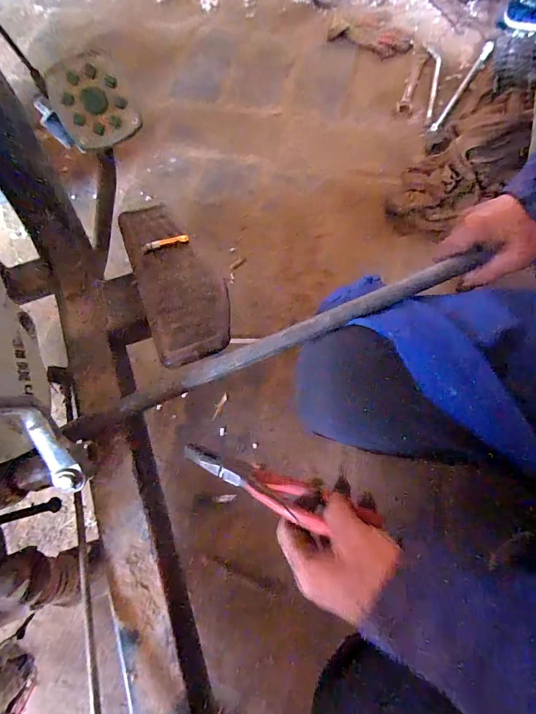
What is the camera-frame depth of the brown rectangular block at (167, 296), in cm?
40.7
